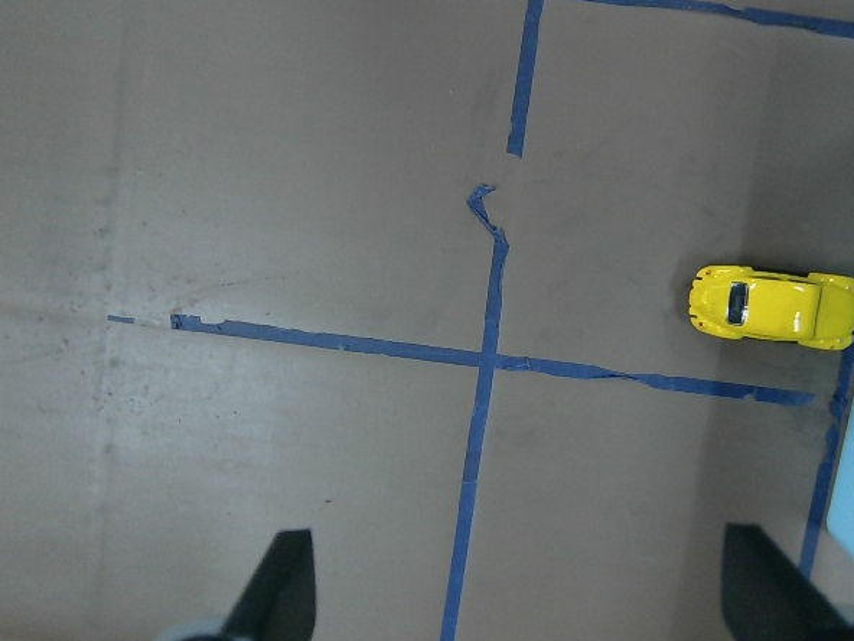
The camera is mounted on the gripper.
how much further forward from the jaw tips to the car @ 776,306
~24.6 cm
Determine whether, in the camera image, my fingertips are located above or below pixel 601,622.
Above
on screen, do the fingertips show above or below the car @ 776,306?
Below
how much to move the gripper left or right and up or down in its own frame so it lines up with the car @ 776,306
Right by 17.6 cm / up by 3.2 cm
